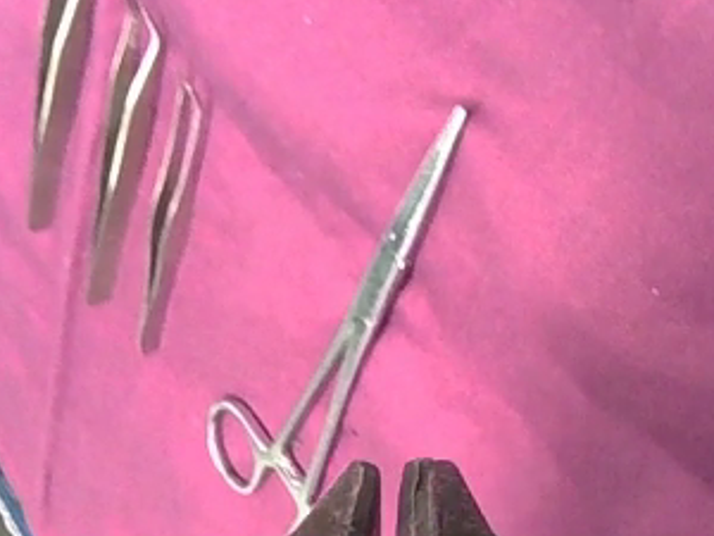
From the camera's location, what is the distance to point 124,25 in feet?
0.871

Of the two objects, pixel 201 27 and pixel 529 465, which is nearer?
pixel 529 465

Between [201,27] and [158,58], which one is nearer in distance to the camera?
[201,27]

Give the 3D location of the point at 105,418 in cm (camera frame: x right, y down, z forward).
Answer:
(-9.3, 5.6, 35.3)

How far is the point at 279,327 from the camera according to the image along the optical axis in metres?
0.246

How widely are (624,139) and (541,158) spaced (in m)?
0.018

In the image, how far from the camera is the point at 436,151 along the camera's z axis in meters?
0.184

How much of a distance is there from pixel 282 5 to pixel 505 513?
0.394 ft

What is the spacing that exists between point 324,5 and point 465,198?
5.3 centimetres

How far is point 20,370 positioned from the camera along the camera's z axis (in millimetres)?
412

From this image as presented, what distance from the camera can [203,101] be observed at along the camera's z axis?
0.249 m

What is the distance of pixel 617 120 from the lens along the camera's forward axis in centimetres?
15.4

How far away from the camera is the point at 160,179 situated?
274 mm

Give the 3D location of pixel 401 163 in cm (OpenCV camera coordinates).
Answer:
(0.9, -2.1, 19.5)

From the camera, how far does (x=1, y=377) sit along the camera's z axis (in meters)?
0.434

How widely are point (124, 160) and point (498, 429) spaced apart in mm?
149

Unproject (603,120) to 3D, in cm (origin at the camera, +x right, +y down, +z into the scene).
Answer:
(4.1, -2.4, 15.6)

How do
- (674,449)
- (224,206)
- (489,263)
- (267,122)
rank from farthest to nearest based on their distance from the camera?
(224,206)
(267,122)
(489,263)
(674,449)

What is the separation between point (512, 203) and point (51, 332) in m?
0.250

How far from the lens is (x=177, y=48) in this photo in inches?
9.86

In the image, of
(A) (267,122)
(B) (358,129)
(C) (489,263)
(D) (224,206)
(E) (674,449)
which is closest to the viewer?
(E) (674,449)

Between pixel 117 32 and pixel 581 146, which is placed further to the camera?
pixel 117 32

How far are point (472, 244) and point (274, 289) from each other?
0.245 feet
